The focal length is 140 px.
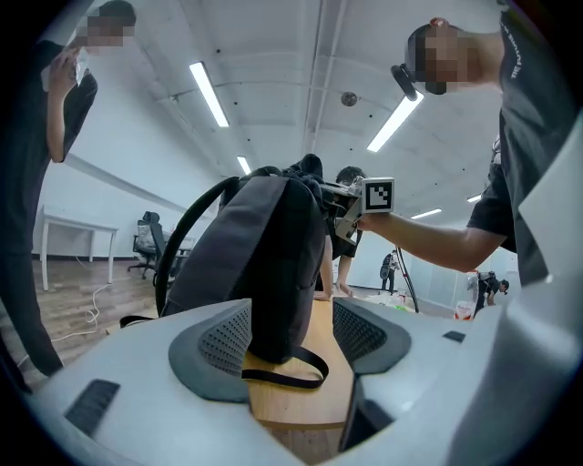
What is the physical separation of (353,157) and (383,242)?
143.94 inches

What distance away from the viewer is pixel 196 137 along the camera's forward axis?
265.1 centimetres

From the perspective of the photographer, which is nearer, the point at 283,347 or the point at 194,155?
the point at 283,347

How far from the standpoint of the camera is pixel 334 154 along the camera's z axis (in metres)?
3.295

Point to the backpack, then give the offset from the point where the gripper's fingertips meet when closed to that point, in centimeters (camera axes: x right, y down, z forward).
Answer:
(265, 265), offset (-5.6, 0.6, 13.0)

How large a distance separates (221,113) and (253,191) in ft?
8.449

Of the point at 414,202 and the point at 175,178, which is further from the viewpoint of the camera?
the point at 414,202

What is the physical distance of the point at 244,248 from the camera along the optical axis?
0.160m

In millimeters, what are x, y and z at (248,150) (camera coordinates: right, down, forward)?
(-1240, -2304, 3450)

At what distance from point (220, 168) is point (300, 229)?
16.955ft

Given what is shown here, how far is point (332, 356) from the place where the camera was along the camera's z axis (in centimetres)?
27.9

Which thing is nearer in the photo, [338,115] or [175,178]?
[338,115]

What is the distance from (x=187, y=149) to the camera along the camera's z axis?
2.659 meters

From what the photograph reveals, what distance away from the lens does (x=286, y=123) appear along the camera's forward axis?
247.0cm

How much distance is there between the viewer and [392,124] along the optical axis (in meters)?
1.312

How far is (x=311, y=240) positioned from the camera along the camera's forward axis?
0.248 metres

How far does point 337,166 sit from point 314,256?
425.1 centimetres

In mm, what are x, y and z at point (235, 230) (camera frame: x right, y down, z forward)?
(-73, -2, 170)
